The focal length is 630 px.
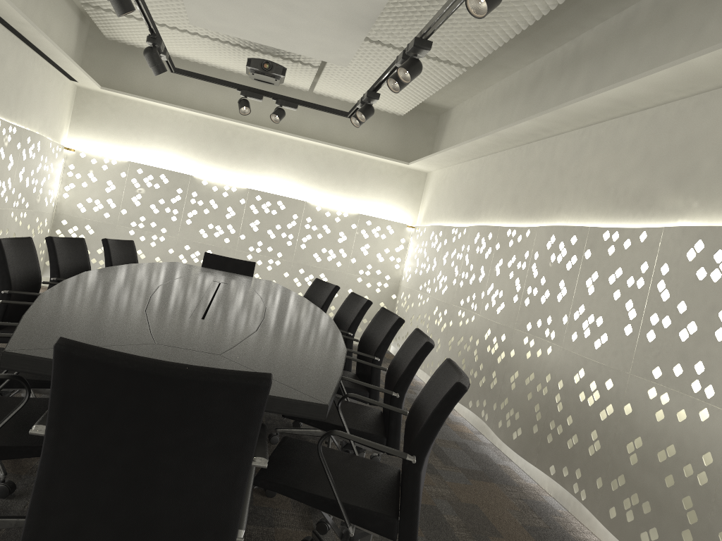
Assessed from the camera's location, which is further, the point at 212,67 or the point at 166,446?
the point at 212,67

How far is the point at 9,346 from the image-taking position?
140cm

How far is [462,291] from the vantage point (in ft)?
16.2

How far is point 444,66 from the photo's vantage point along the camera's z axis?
15.2 ft

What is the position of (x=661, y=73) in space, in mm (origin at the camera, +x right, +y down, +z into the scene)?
(1255, -822, 2609)

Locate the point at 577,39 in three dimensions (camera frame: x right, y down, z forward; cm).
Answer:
(139, -148, 401)

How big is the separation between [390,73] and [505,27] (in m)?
0.73

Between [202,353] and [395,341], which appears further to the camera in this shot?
[395,341]

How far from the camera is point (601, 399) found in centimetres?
286

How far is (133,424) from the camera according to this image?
1216mm

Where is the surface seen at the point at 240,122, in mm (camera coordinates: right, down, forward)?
(-1217, -1494, 6294)

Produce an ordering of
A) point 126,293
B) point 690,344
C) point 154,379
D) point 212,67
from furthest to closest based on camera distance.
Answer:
point 212,67, point 126,293, point 690,344, point 154,379

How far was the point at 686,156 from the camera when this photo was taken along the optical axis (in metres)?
2.75

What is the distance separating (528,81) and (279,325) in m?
3.08

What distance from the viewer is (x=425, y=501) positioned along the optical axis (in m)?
2.78

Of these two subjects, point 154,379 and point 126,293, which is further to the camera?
point 126,293

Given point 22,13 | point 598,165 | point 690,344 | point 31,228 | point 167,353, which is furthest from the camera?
point 31,228

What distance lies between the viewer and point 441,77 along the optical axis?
4920mm

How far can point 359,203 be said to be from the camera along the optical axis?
22.3 feet

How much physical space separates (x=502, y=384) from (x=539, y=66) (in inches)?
91.3

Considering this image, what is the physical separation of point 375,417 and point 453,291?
8.72 feet

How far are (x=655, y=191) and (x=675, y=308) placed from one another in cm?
66

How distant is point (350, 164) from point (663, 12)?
3.97 m
